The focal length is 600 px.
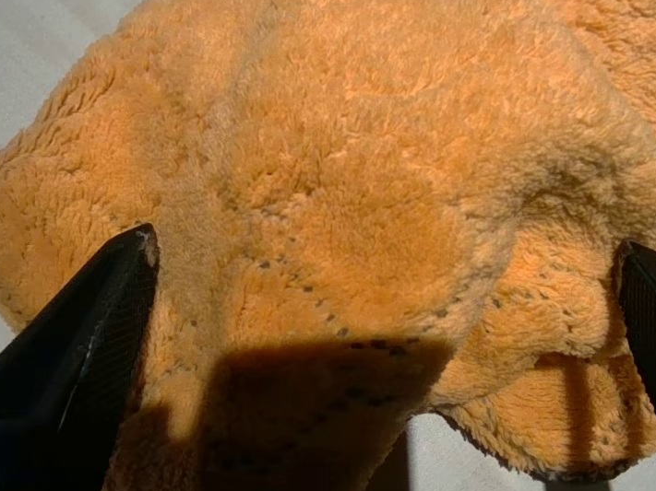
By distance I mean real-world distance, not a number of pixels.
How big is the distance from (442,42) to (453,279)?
0.041 m

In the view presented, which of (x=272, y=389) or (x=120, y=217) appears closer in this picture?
(x=272, y=389)

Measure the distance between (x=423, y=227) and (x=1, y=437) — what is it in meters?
0.064

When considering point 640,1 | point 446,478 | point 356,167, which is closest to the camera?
point 356,167

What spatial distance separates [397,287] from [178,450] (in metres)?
0.049

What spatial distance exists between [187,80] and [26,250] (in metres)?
0.049

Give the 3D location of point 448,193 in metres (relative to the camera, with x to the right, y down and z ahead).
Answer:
(0.019, -0.008, 0.094)

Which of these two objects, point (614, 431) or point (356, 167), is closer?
point (356, 167)

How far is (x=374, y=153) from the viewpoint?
0.095m

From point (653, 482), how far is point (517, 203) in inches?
4.02

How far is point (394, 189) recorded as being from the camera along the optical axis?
9.4cm

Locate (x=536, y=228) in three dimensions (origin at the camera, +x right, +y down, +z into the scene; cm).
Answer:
(4.0, -0.3, 11.4)

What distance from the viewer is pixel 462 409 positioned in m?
0.141

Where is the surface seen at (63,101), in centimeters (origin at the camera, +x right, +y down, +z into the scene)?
(-5.6, -3.1, 12.9)

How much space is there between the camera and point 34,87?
0.541ft

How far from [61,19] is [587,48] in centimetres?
14.0

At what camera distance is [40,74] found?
0.545 ft

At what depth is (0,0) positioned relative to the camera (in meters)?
0.171

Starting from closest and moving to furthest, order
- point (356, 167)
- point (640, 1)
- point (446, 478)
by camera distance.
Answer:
point (356, 167), point (640, 1), point (446, 478)

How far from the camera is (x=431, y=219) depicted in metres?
0.093

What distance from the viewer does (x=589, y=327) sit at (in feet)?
0.389

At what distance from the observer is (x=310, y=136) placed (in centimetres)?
9.7

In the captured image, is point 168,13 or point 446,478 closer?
point 168,13
